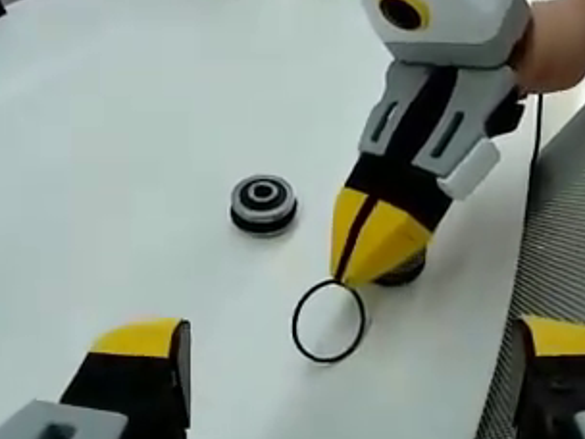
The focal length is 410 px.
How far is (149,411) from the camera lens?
0.242 feet

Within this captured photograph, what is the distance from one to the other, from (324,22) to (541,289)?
0.481 metres

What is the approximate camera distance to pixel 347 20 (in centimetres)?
55.6

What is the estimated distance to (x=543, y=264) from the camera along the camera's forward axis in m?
0.245

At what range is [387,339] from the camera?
21.1cm

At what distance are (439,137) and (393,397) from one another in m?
0.131

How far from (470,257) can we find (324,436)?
5.77 inches

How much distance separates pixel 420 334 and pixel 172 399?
0.532ft

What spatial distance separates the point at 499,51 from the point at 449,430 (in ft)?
0.607

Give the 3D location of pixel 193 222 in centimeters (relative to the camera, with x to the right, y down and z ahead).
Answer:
(-6.8, 0.4, 27.4)

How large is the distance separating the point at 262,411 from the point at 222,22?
1.767ft

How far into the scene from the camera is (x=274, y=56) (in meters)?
0.461

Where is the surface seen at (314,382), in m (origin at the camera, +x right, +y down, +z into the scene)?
(0.008, 0.083, 0.197)

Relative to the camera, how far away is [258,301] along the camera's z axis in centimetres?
23.2

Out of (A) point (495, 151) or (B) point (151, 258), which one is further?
(B) point (151, 258)

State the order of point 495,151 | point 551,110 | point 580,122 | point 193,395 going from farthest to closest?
point 551,110 > point 580,122 > point 193,395 > point 495,151

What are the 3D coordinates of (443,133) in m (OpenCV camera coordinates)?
(0.071, -0.040, 0.180)

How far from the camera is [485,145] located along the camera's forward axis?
167 millimetres

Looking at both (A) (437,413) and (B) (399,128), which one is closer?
(A) (437,413)

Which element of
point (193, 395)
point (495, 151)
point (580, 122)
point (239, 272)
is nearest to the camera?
point (495, 151)

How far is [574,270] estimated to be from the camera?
21.7cm

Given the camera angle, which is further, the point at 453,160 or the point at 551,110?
the point at 551,110

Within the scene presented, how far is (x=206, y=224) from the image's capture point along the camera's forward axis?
27.3 cm
